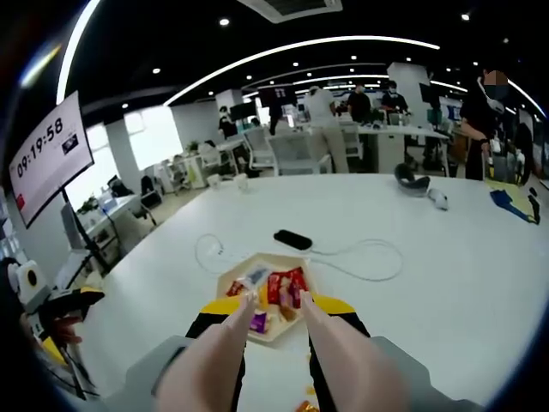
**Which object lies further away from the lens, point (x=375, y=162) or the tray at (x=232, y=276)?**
point (x=375, y=162)

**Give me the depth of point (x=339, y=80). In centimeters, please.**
about 470.7 centimeters

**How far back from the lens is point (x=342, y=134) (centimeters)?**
about 201.2 centimeters

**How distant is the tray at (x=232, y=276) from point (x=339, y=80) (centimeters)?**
about 669.3 centimeters

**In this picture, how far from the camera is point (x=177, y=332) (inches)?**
about 11.0 inches

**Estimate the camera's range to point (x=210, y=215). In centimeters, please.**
about 74.2 centimeters

